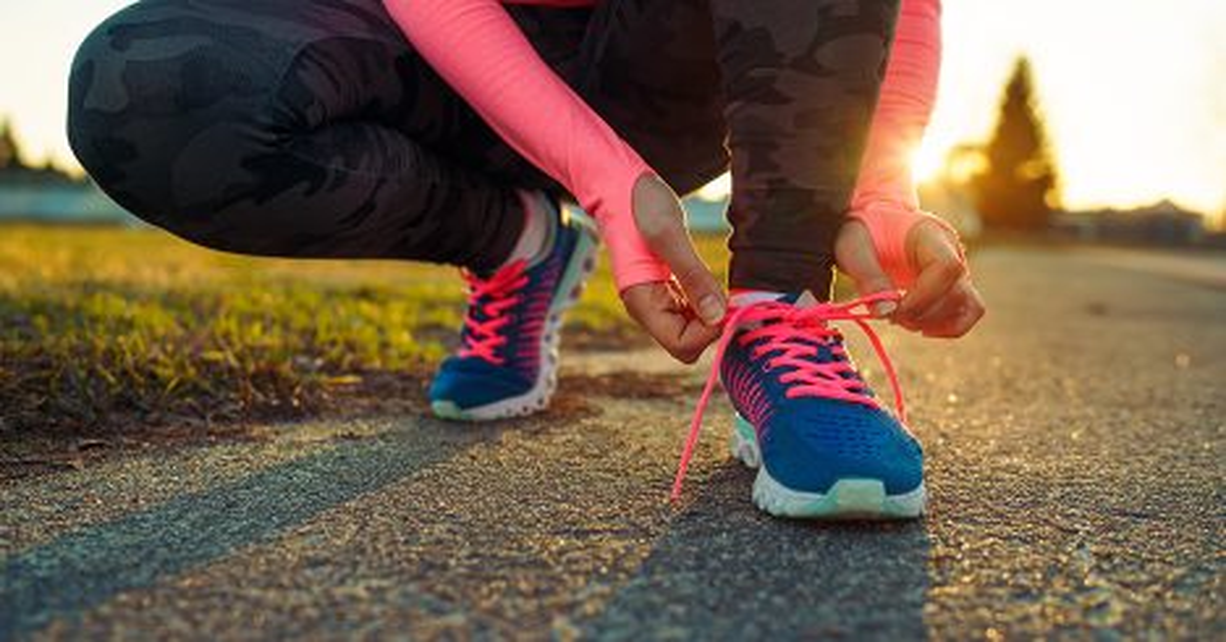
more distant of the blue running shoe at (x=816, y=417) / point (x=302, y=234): point (x=302, y=234)
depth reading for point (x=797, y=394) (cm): 98.5
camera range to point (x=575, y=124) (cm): 104.5
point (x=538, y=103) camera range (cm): 105.8
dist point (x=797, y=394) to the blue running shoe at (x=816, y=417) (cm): 2.1
